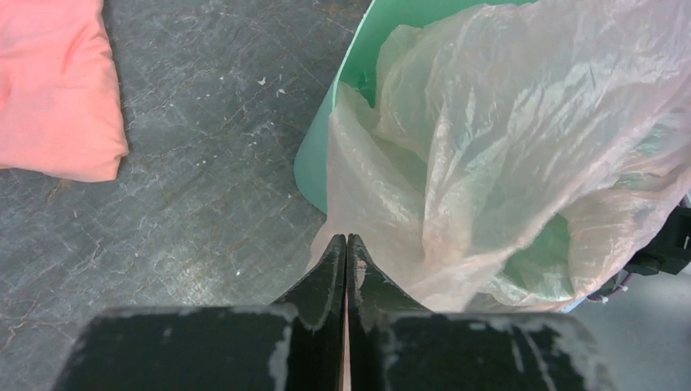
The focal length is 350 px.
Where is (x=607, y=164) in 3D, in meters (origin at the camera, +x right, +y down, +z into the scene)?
(0.113, -0.014, 0.154)

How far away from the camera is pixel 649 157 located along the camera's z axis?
228 mm

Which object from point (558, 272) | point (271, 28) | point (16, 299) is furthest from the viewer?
point (271, 28)

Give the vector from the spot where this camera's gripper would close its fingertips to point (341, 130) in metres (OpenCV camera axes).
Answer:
(-0.003, -0.051, 0.022)

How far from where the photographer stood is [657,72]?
0.15 metres

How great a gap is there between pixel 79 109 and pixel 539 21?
0.39 metres

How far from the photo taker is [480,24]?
0.17 meters

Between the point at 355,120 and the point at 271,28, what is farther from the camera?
the point at 271,28

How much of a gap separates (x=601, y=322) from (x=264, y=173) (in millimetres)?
558

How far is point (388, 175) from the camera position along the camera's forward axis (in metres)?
0.17

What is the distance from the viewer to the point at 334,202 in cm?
18.3

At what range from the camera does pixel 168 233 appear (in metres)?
0.38

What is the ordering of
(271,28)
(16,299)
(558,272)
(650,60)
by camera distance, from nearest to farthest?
(650,60), (558,272), (16,299), (271,28)

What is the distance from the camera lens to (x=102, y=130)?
34.7 cm

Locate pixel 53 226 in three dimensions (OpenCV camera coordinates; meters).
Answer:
(-0.300, 0.030, 0.351)

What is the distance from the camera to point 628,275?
55.7 cm

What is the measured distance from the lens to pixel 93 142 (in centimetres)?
34.3

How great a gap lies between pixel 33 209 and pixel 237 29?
28.7 cm

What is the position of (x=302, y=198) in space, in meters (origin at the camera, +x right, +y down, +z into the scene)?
(-0.058, 0.002, 0.425)

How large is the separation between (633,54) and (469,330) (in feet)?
0.59

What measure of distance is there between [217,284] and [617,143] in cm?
37.8

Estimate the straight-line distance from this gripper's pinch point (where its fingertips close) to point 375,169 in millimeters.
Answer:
41

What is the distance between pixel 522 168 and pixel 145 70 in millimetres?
399

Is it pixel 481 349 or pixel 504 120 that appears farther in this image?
pixel 504 120

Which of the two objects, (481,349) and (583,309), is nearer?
(481,349)

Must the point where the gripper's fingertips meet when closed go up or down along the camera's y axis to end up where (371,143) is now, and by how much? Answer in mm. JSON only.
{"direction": "up", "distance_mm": 45}

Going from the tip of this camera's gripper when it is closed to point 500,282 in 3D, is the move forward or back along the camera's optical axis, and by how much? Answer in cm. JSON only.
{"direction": "forward", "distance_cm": 4.3}
